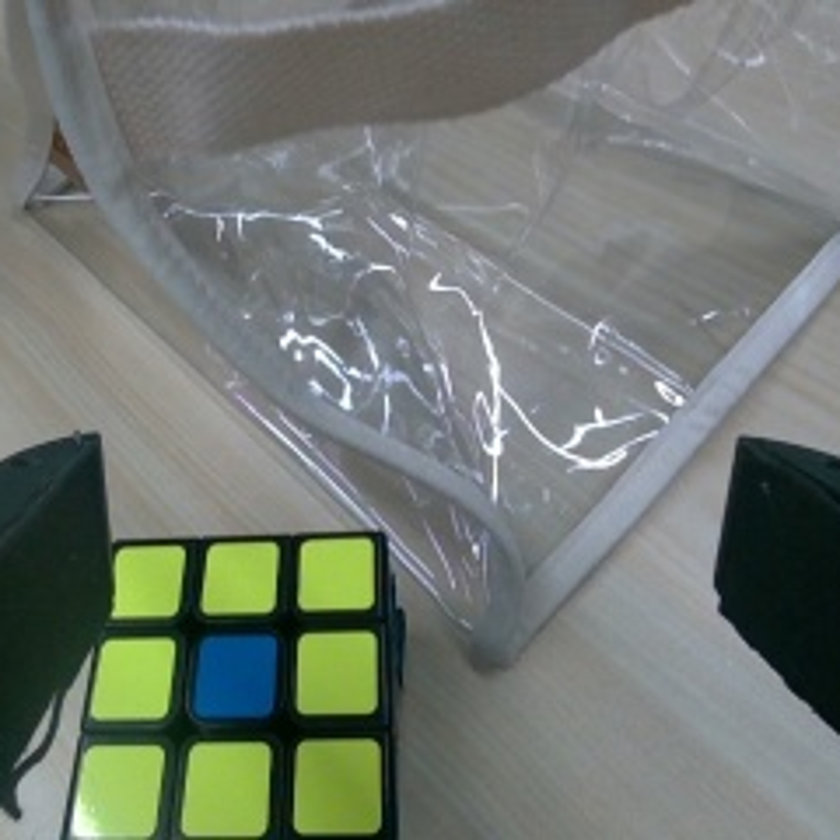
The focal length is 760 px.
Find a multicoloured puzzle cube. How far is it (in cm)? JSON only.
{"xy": [246, 677], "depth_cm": 13.6}
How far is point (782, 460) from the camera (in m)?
0.09
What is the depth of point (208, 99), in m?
0.13
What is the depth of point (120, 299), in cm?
26.9
